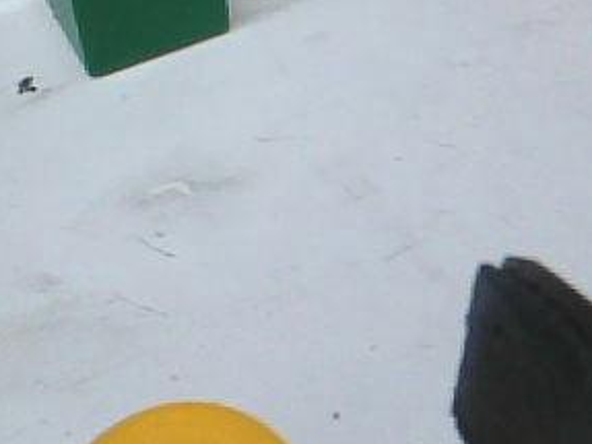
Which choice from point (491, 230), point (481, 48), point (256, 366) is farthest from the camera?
point (481, 48)

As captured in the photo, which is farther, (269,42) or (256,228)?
(269,42)

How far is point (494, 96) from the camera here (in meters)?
0.297

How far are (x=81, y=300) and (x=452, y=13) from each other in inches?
5.95

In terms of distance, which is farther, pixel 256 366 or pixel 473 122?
pixel 473 122

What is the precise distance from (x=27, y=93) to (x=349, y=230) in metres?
0.111

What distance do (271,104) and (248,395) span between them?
0.314 feet

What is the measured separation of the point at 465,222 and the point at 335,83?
0.207 ft

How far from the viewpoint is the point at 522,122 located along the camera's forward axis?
289mm

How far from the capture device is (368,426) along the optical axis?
23.0 cm

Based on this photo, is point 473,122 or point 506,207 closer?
point 506,207

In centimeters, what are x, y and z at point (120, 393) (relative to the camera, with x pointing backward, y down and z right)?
(-23.7, 3.9, -4.0)

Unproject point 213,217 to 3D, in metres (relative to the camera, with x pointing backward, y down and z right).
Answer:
(-0.269, -0.001, -0.022)

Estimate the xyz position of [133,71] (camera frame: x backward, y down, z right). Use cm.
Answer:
(-30.9, -4.6, -5.1)

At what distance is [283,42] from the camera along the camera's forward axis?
0.316 m

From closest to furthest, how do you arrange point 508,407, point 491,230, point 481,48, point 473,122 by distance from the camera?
point 508,407 < point 491,230 < point 473,122 < point 481,48

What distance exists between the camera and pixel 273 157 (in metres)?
0.283

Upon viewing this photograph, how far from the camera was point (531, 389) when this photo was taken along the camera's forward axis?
10.1cm

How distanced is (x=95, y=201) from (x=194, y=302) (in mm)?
45

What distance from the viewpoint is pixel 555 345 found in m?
0.097

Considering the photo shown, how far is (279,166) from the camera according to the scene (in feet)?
0.924

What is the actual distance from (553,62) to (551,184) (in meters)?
0.050

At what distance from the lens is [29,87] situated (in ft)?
1.002
